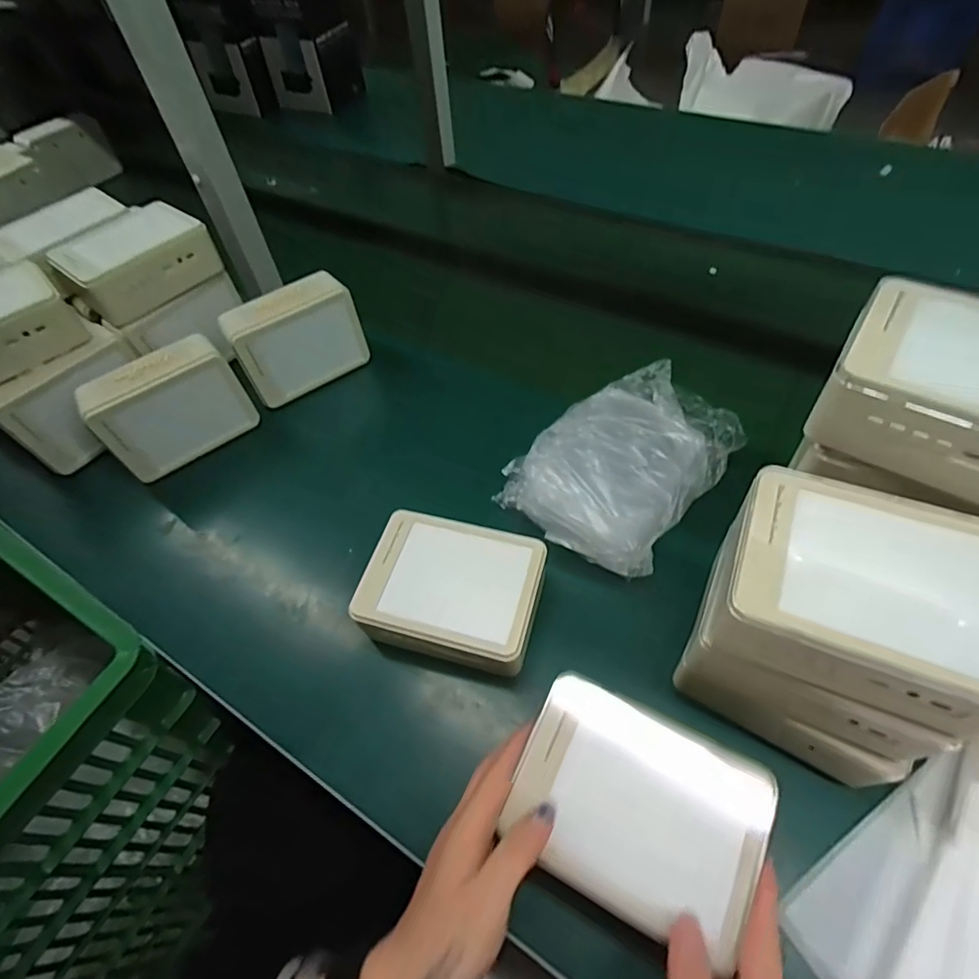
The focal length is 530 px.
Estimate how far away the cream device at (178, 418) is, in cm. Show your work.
Endpoints: (102, 442), (234, 371)
Physical size ≈ 16.0 cm
Size in pixels = sqrt((234 - 102)^2 + (442 - 371)^2) = 150 px
Depth = focal length * physical size / size in pixels = 530 * 16.0 / 150 = 56.5 cm
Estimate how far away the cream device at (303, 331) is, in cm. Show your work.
Endpoints: (240, 364), (355, 306)
Physical size ≈ 14.9 cm
Size in pixels = sqrt((355 - 240)^2 + (364 - 306)^2) = 129 px
Depth = focal length * physical size / size in pixels = 530 * 14.9 / 129 = 61.2 cm
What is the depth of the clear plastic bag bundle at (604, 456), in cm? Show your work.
Endpoints: (671, 364), (544, 538)
Physical size ≈ 20.2 cm
Size in pixels = sqrt((671 - 544)^2 + (538 - 364)^2) = 215 px
Depth = focal length * physical size / size in pixels = 530 * 20.2 / 215 = 49.8 cm
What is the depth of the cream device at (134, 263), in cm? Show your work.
Endpoints: (75, 294), (205, 225)
Physical size ≈ 16.7 cm
Size in pixels = sqrt((205 - 75)^2 + (294 - 225)^2) = 147 px
Depth = focal length * physical size / size in pixels = 530 * 16.7 / 147 = 60.2 cm
